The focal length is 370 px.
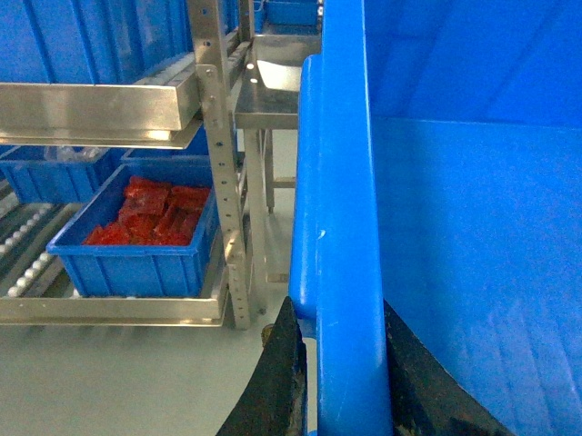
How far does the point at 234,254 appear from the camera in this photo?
97.0cm

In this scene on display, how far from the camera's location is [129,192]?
1.137m

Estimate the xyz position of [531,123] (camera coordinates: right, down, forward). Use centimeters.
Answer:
(19.6, -8.7, 30.9)

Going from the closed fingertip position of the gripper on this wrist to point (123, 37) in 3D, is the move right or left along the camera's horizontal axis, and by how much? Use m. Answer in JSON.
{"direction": "left", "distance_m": 0.283}

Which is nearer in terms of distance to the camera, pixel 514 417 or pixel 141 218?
pixel 514 417

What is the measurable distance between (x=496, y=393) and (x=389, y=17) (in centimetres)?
24.3

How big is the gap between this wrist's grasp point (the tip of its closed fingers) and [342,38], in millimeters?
84

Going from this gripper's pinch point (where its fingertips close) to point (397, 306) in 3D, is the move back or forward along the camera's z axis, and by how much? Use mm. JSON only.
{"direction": "forward", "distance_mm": 131}

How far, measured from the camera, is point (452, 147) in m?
0.298

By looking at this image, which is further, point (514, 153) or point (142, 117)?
point (142, 117)

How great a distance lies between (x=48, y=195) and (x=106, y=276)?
0.556 m

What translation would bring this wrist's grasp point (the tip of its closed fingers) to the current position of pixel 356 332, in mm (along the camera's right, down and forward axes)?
(3, -1, -25)

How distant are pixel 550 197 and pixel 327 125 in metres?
0.262

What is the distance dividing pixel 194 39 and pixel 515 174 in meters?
0.557

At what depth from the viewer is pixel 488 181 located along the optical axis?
289 mm

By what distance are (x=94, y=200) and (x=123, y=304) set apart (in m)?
0.314

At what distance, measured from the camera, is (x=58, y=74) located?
553 mm

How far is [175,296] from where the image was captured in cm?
92.4

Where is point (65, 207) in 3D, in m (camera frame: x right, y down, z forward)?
(-0.798, -0.064, 1.250)

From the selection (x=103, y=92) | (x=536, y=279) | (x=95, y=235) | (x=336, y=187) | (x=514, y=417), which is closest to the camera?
(x=336, y=187)

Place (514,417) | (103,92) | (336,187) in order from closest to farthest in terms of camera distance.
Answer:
1. (336,187)
2. (514,417)
3. (103,92)

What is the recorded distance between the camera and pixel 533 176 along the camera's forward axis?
0.956 ft

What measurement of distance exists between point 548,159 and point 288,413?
1.032ft

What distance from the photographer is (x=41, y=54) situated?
0.525 m

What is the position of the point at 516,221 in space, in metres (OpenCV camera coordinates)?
(0.164, -0.004, 0.278)

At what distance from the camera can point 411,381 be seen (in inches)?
2.70

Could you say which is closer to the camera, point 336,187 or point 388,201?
point 336,187
